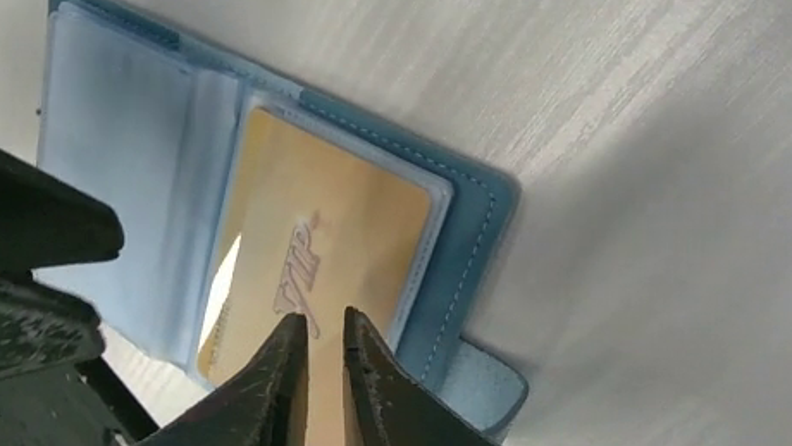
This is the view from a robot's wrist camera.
1. Looking at the image, is the card holder at (145, 107) situated on the gripper's left or right?
Options: right | left
left
2. Along the gripper's pointing direction, how far is the fingertip plane from the orange-gold credit card?
Options: 3 centimeters | 14 centimeters | 6 centimeters
3 centimeters
3. how far ahead of the gripper tips is the card holder at (145, 107) along its axis
Options: 35 centimeters | 76 centimeters | 7 centimeters | 16 centimeters
7 centimeters
